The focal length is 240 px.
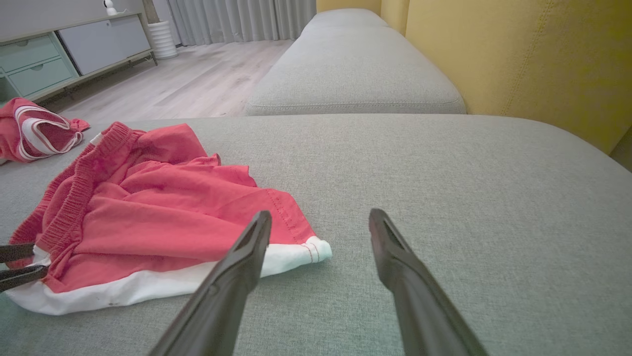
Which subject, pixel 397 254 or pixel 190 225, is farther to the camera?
pixel 190 225

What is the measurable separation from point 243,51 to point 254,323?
330.5cm

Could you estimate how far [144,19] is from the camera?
2.351 metres

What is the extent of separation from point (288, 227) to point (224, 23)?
13.279ft

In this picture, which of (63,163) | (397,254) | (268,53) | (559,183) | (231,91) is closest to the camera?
(397,254)

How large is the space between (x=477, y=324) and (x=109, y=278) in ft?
0.893

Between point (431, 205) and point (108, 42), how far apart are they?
291.7cm

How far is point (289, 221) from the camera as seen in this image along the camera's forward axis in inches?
7.99

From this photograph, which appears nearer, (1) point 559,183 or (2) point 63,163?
(1) point 559,183

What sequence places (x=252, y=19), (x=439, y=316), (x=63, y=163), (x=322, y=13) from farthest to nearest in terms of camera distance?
(x=252, y=19) → (x=322, y=13) → (x=63, y=163) → (x=439, y=316)

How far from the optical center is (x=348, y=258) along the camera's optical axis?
19.5cm

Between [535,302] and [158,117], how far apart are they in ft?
5.868

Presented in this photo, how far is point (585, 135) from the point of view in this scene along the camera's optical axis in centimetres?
47.2

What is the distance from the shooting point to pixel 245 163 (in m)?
0.293

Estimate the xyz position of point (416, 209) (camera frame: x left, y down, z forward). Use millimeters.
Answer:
(-94, 11, 227)

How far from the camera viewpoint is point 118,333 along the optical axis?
16.7 centimetres

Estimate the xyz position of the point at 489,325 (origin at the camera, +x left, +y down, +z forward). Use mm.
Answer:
(-114, 84, 157)

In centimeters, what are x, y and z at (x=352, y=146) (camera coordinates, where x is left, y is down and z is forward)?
(-4.7, -6.7, 31.5)

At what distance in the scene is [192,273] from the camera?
7.56 inches

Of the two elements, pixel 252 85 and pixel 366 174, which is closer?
pixel 366 174

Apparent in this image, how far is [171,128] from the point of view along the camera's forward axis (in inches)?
10.75

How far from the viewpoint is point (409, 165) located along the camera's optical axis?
27.8 centimetres

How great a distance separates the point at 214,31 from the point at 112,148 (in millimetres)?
3990
